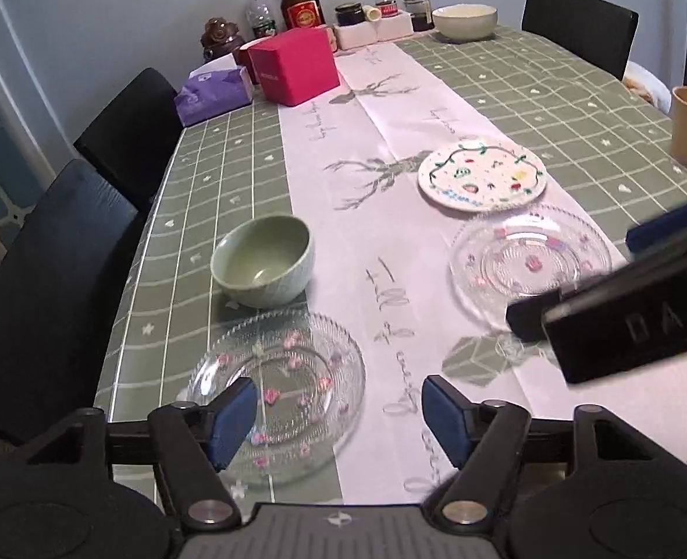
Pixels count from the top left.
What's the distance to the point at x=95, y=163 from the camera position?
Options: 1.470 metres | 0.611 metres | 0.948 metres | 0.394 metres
0.611 metres
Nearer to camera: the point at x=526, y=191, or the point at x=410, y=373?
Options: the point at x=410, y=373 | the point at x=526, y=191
the point at x=410, y=373
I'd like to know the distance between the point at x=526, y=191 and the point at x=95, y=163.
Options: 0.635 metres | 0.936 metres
0.635 metres
